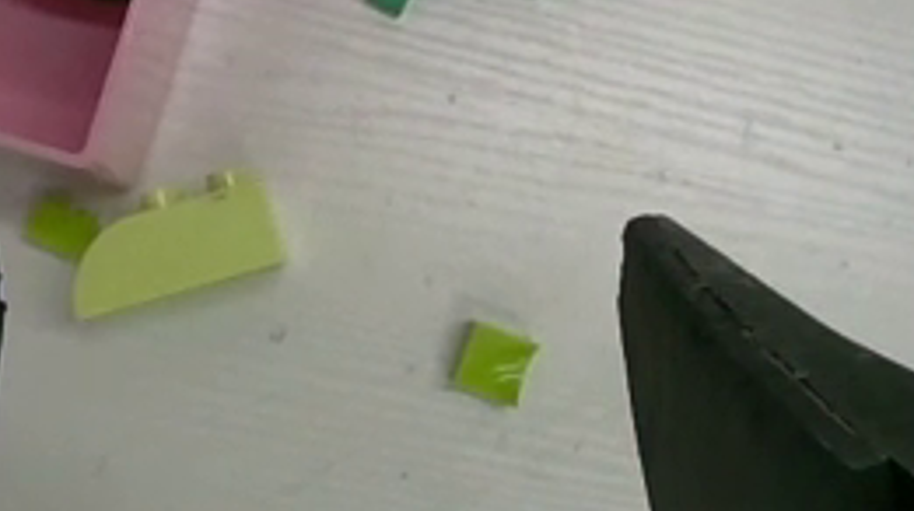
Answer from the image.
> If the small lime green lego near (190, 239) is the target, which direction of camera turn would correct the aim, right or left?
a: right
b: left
b
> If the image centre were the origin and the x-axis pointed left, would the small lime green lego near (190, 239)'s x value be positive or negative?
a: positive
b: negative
a
